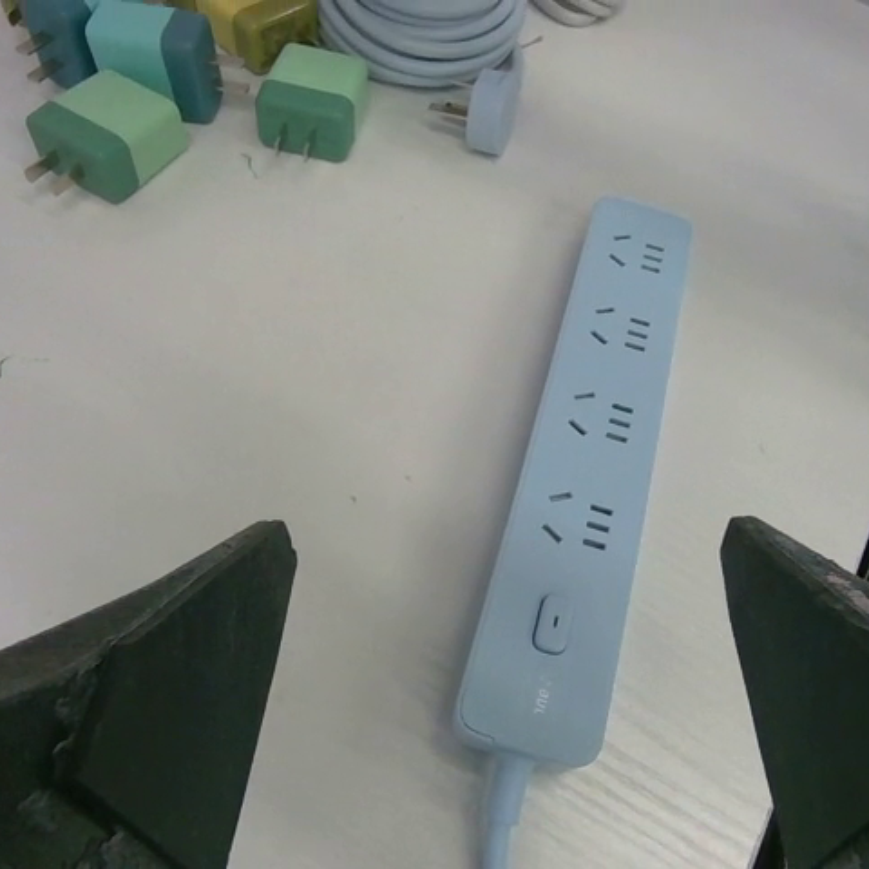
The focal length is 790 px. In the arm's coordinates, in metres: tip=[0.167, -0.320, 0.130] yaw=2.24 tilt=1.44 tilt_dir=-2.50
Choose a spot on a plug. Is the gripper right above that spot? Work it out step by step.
Plug: at (107, 131)
Where the gripper would land: (463, 670)
Gap right in the image ≈ -0.149 m
Gap up in the image ≈ 0.205 m
Image right, in the arm's axes = (cos(yaw), sin(yaw)) = (cos(2.24), sin(2.24)) = (-0.620, 0.784)
Image up, in the arm's axes = (-sin(yaw), cos(yaw)) = (-0.784, -0.620)
Move = gap right × image right + gap up × image up = -0.149 × (-0.620, 0.784) + 0.205 × (-0.784, -0.620) = (-0.068, -0.244) m
Target = tip + move = (0.167, -0.320) + (-0.068, -0.244) = (0.099, -0.564) m
Length of the move = √((-0.068)² + (-0.244)²) = 0.253 m
Lined up (within 0.02 m)? 0.253 ≥ 0.02, so no
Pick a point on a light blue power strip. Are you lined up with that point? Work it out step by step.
Light blue power strip: at (534, 701)
Where the gripper would land: (463, 670)
Gap right in the image ≈ 0.022 m
Gap up in the image ≈ -0.008 m
Image right, in the arm's axes = (cos(yaw), sin(yaw)) = (cos(2.24), sin(2.24)) = (-0.620, 0.784)
Image up, in the arm's axes = (-sin(yaw), cos(yaw)) = (-0.784, -0.620)
Move = gap right × image right + gap up × image up = 0.022 × (-0.620, 0.784) + (-0.008) × (-0.784, -0.620) = (-0.007, 0.022) m
Target = tip + move = (0.167, -0.320) + (-0.007, 0.022) = (0.160, -0.298) m
Length of the move = √((-0.007)² + 0.022²) = 0.023 m
Lined up (within 0.02 m)? 0.023 ≥ 0.02, so no
